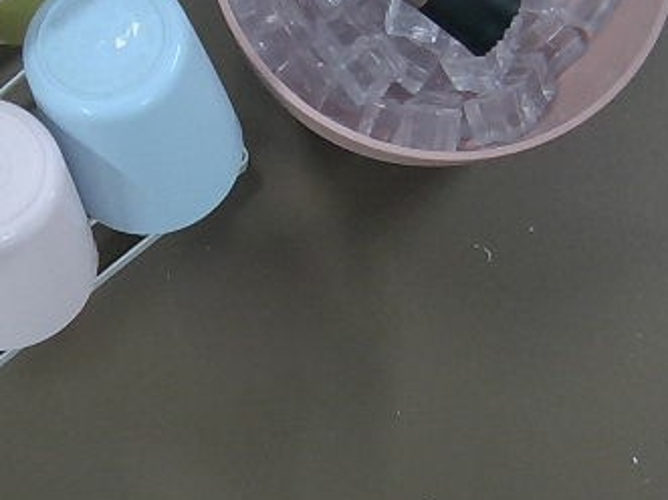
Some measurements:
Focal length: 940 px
Depth-wise, how much farther is the spot at (475, 315) than the spot at (11, 273)? A rough figure will do. Reply in plain English.
Answer: About 16 cm.
Camera distance of the spot at (325, 484)? A rough figure will do. Reply in plain English.
Answer: It's about 45 cm away.
What is the distance between the camera and the spot at (263, 97)? A rough figure will do. Reply in plain English.
Answer: Estimated at 48 cm.
